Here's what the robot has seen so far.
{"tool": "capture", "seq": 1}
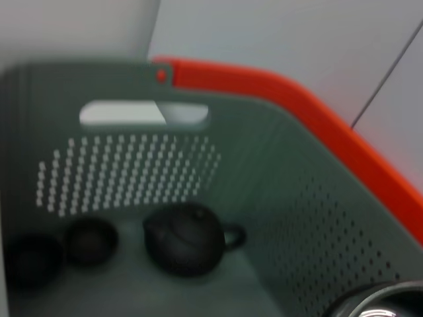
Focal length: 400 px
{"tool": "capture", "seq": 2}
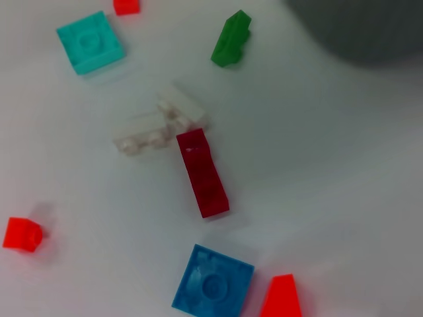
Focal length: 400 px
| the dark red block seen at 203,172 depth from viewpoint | 22.0 centimetres |
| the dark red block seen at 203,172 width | 1.5 centimetres |
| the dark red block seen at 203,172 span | 5.1 centimetres |
